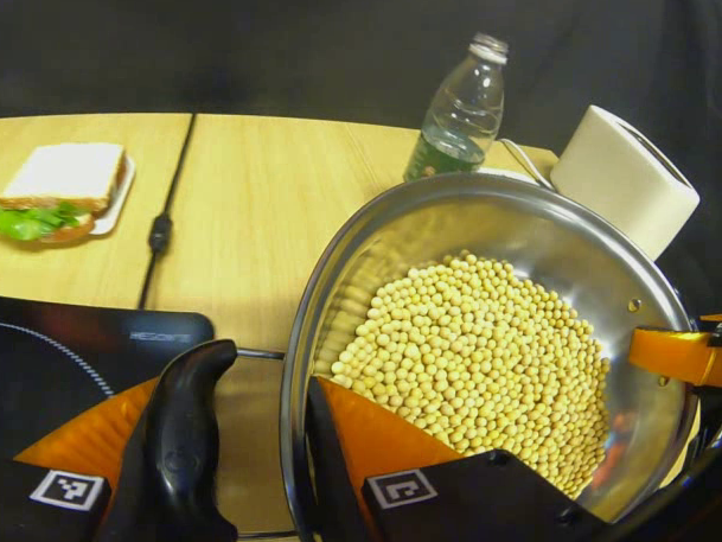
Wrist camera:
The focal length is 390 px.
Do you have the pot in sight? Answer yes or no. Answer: Yes
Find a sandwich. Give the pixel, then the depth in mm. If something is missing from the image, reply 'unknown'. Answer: x=59, y=193, 233 mm
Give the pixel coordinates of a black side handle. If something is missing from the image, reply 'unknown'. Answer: x=185, y=437
